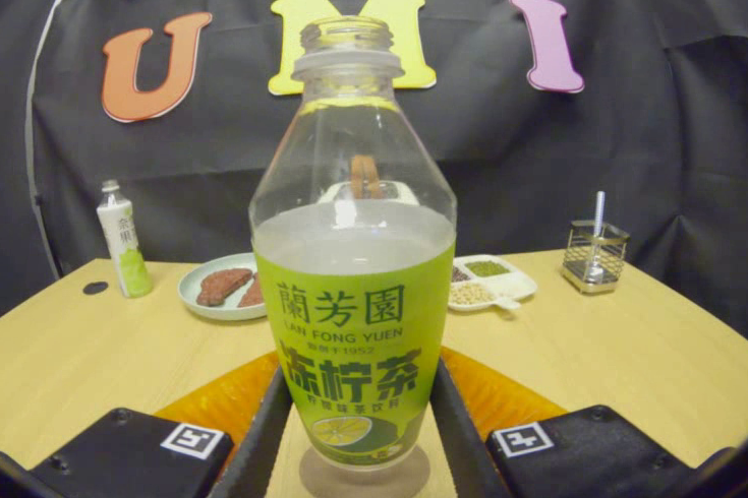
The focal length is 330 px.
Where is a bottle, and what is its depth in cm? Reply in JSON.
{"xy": [352, 201], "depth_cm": 8.0}
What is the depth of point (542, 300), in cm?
41.3
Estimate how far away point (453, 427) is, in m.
0.083
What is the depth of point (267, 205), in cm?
8.7
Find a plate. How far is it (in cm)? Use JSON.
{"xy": [226, 313], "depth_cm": 37.5}
